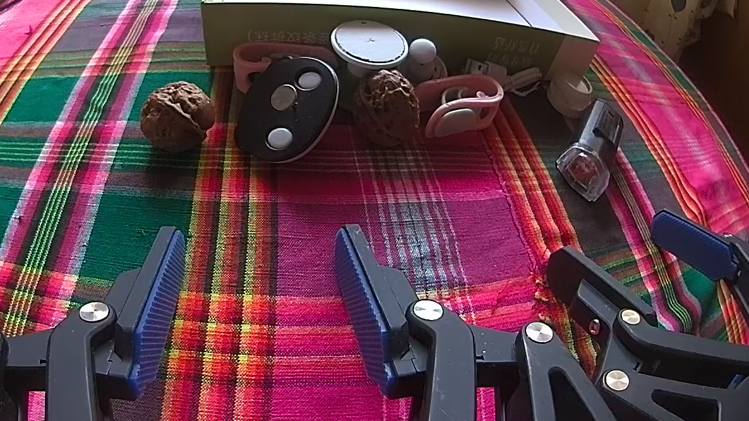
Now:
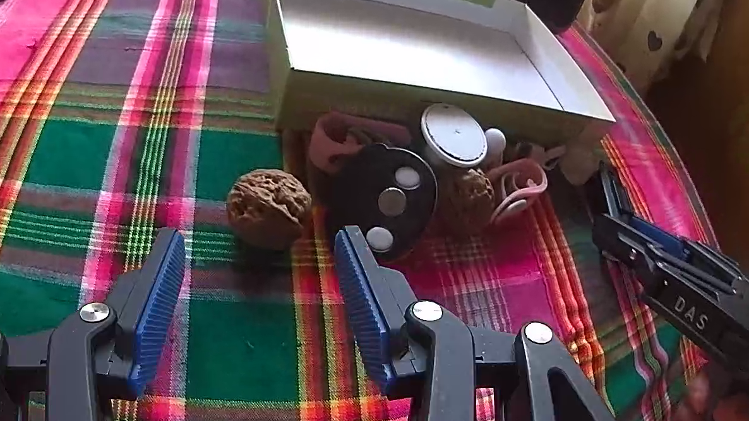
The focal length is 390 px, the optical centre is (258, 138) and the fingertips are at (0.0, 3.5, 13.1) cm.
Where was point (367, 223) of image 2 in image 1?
[269, 126]
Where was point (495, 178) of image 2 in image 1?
[433, 91]
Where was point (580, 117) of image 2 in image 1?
[548, 33]
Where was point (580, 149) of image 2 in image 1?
[568, 79]
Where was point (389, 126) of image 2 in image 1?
[310, 48]
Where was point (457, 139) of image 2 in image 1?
[369, 46]
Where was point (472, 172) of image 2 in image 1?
[384, 72]
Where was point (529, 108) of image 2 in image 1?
[479, 22]
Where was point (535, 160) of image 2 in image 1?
[492, 77]
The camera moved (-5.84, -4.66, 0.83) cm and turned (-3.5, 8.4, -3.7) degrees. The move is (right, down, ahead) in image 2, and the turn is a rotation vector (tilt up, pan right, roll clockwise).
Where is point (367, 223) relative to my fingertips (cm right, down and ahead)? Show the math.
In image 1: (269, 126)
Lens distortion: small
With the camera's turn undone = (269, 126) rotated by (3.5, -8.4, 3.7) degrees = (213, 101)
Shift in x = 213 − 367 = -154 px
Pixels from centre = 213 − 258 = -45 px
Depth = (focal length × move right − pixels from centre × move ahead) / shift = (390 × (-5.84) − (-45) × 0.83) / (-154) = (-2277.6 − (-37.35)) / (-154) = -2240.25 / (-154) = 14.5 cm
Right of the camera ≈ 4.2 cm
Down from the camera ≈ 3.3 cm
Offset = (right, down, depth) − fingertips = (4.2, 3.3, 14.5) − (0.0, 3.5, 13.1) = (4.2, -0.2, 1.4) cm
Is that point where the fingertips would close? maybe
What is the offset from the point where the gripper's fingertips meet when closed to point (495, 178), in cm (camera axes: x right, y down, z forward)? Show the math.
In image 1: (433, 91)
Lens distortion: too large to triangulate
Depth by eye ≈ 16.4 cm
Right of the camera ≈ 11.6 cm
Down from the camera ≈ 2.0 cm
Offset = (right, down, depth) − fingertips = (11.6, 2.0, 16.4) − (0.0, 3.5, 13.1) = (11.6, -1.5, 3.3) cm
Is that point where the fingertips would close? no
